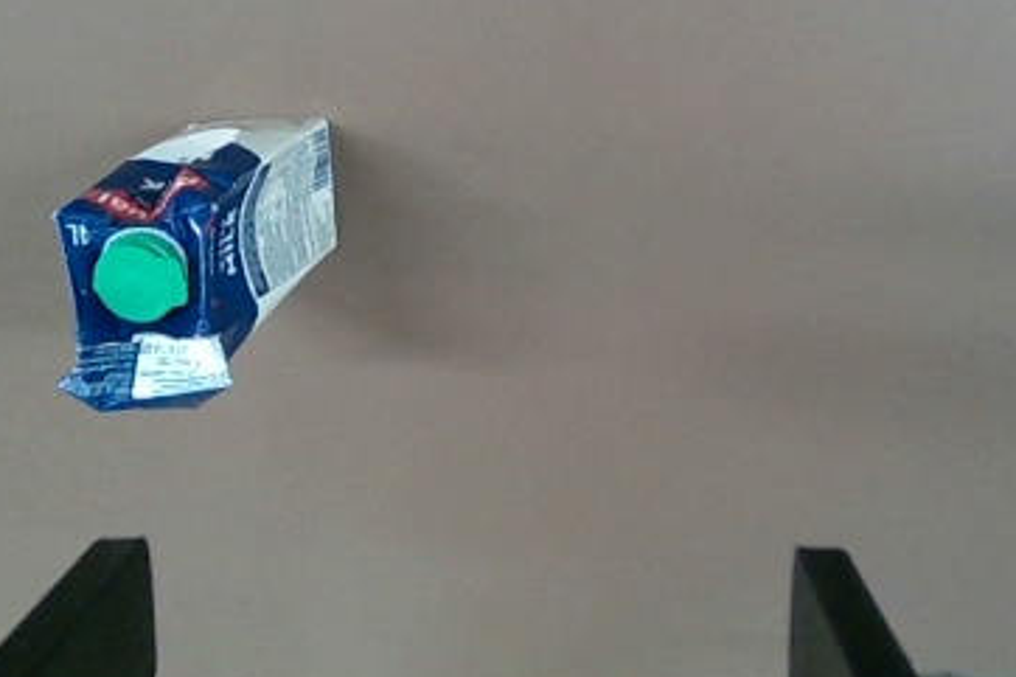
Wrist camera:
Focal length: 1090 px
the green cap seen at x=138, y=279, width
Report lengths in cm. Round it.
3 centimetres
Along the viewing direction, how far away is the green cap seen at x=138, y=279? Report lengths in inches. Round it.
15 inches
